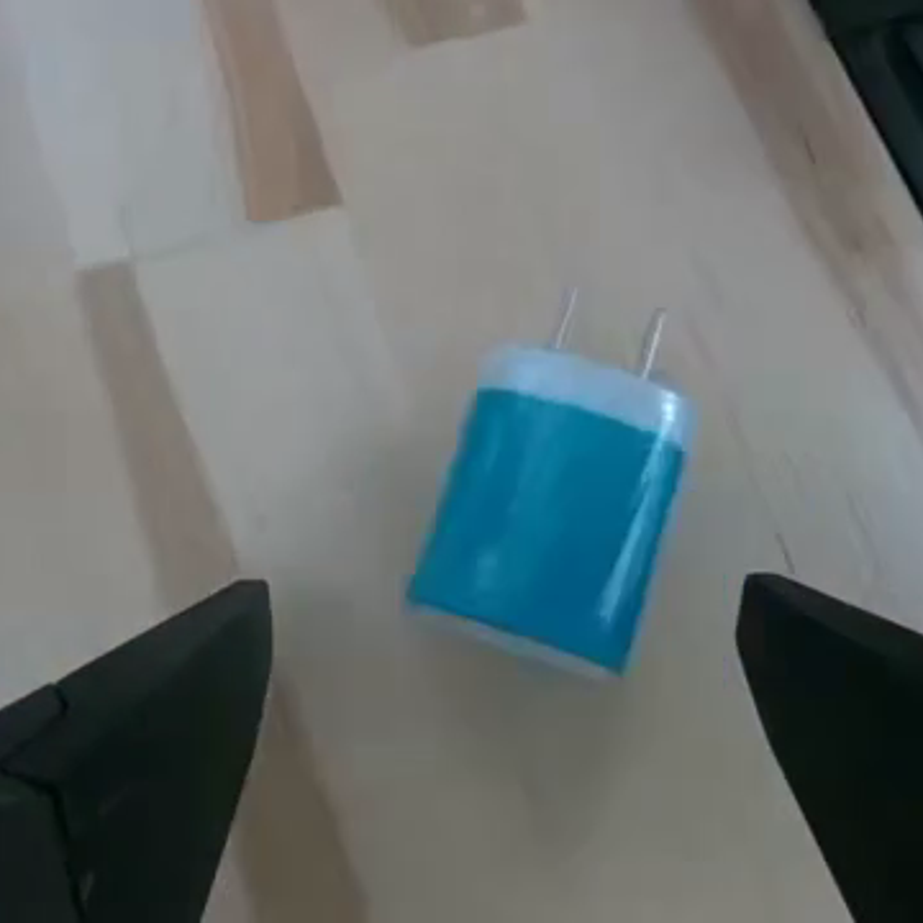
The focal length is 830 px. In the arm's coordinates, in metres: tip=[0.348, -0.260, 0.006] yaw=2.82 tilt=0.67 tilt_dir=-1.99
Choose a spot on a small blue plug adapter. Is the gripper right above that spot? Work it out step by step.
Small blue plug adapter: pixel (549, 521)
Going straight down, the gripper lands at: (517, 615)
Offset right in the image ≈ 0.001 m
Offset up in the image ≈ 0.009 m
Image right, in the arm's axes = (cos(yaw), sin(yaw)) = (cos(2.82), sin(2.82)) = (-0.949, 0.316)
Image up, in the arm's axes = (-sin(yaw), cos(yaw)) = (-0.316, -0.949)
Move = offset right × image right + offset up × image up = 0.001 × (-0.949, 0.316) + 0.009 × (-0.316, -0.949) = (-0.004, -0.008) m
Goal = tip + move = (0.348, -0.260) + (-0.004, -0.008) = (0.344, -0.268) m
Length of the move = √((-0.004)² + (-0.008)²) = 0.009 m
Lined up (within 0.02 m)? 0.009 < 0.02, so yes
